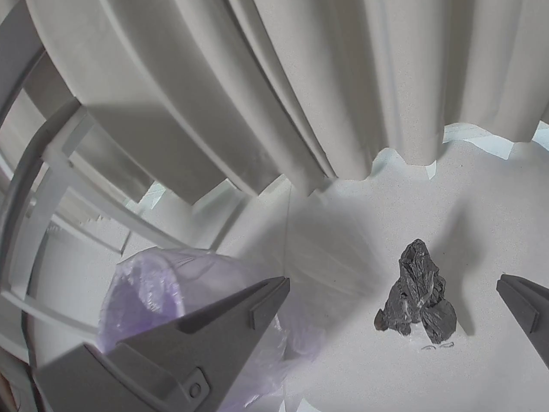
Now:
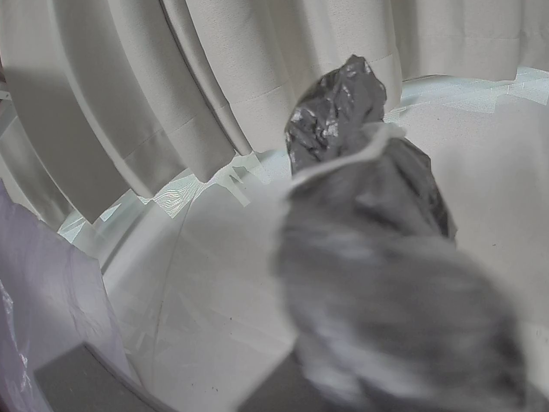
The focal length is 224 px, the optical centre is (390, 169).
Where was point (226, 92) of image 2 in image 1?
[326, 146]
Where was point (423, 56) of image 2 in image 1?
[463, 113]
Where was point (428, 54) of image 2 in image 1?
[468, 111]
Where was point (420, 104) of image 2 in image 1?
[453, 149]
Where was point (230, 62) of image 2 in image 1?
[333, 136]
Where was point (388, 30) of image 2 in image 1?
[440, 117]
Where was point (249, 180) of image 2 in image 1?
[335, 190]
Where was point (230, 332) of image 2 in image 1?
[339, 287]
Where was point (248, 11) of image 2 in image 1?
[346, 107]
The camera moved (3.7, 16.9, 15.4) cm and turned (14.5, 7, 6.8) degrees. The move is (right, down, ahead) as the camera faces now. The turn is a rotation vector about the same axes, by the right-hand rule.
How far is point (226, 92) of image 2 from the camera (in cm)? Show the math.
Match in image 1: (326, 146)
Lens distortion: too large to triangulate
Depth ≈ 22.8 cm
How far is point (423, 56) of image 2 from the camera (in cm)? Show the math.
Match in image 1: (463, 113)
Lens distortion: too large to triangulate
Depth ≈ 34.6 cm
